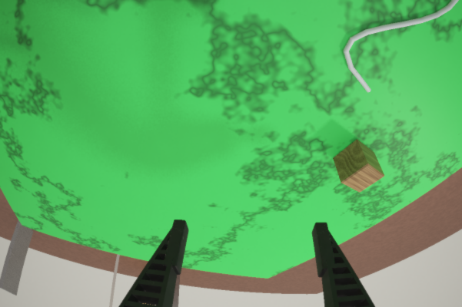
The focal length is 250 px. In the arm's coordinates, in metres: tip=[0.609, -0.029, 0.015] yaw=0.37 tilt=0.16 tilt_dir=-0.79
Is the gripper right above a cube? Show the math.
Cube: pixel (357, 166)
Going straight down, the gripper lands at: (243, 104)
Offset right in the image ≈ 0.106 m
Offset up in the image ≈ -0.047 m
Image right, in the arm's axes = (cos(yaw), sin(yaw)) = (cos(0.37), sin(0.37)) = (0.932, 0.362)
Image up, in the arm's axes = (-sin(yaw), cos(yaw)) = (-0.362, 0.932)
Move = offset right × image right + offset up × image up = 0.106 × (0.932, 0.362) + (-0.047) × (-0.362, 0.932) = (0.116, -0.005) m
Goal = tip + move = (0.609, -0.029) + (0.116, -0.005) = (0.725, -0.034) m
Length of the move = √(0.116² + (-0.005)²) = 0.116 m
Lined up (within 0.02 m)? 0.116 ≥ 0.02, so no
